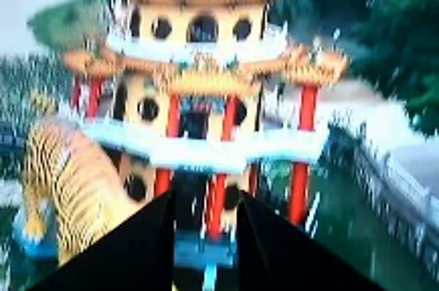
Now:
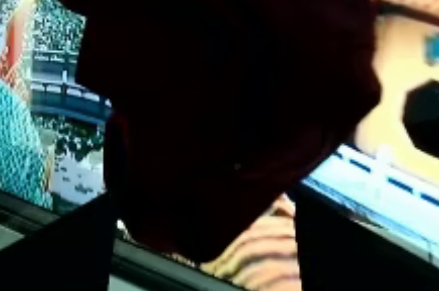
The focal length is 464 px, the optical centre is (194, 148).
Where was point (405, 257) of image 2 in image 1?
on the gripper
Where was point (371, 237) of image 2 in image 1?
on the gripper
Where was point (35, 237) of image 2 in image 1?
on the gripper
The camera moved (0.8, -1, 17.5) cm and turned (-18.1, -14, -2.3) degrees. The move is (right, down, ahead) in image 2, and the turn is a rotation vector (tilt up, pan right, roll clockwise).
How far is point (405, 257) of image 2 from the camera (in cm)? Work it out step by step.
Match in image 1: it moves with the camera, so can't triangulate
Depth ≈ 11.4 cm
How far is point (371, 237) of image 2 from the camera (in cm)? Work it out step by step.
Match in image 1: it moves with the camera, so can't triangulate
Depth ≈ 12.5 cm
